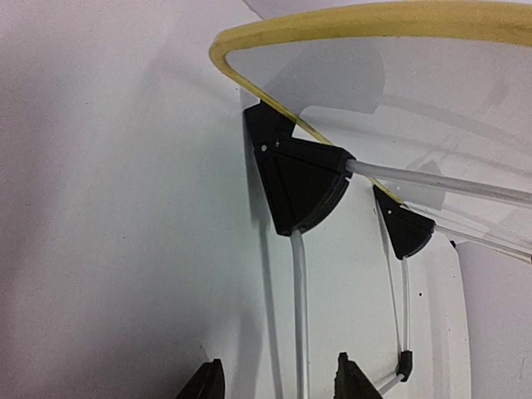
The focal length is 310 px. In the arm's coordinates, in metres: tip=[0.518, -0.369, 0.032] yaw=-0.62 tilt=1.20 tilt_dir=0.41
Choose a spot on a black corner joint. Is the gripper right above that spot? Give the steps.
Black corner joint: pixel (405, 359)
Spot straight below the gripper: (234, 371)
Error right in the picture ~ 0.171 m
Error up in the picture ~ 0.003 m
Picture right, in the arm's axes = (cos(yaw), sin(yaw)) = (cos(-0.62), sin(-0.62)) = (0.814, -0.581)
Picture up, in the arm's axes = (-sin(yaw), cos(yaw)) = (0.581, 0.814)
Move = error right * picture right + error up * picture up = 0.171 * (0.814, -0.581) + 0.003 * (0.581, 0.814) = (0.141, -0.097) m
Target = tip + move = (0.518, -0.369) + (0.141, -0.097) = (0.659, -0.466) m
Distance to move = sqrt(0.141**2 + (-0.097)**2) = 0.171 m
Lined up (within 0.02 m)? 0.171 >= 0.02, so no
